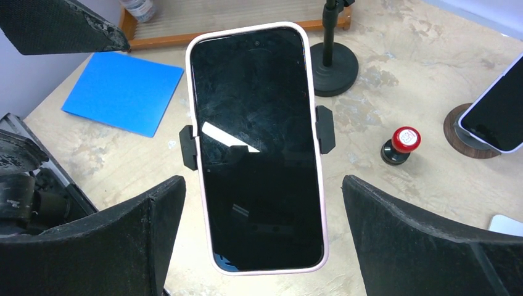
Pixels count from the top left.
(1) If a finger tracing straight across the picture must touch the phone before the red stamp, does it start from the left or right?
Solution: left
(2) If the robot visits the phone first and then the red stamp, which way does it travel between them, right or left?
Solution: right
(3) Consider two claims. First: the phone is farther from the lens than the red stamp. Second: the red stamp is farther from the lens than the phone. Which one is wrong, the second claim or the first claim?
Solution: the first claim
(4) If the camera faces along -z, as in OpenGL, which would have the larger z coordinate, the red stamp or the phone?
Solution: the phone
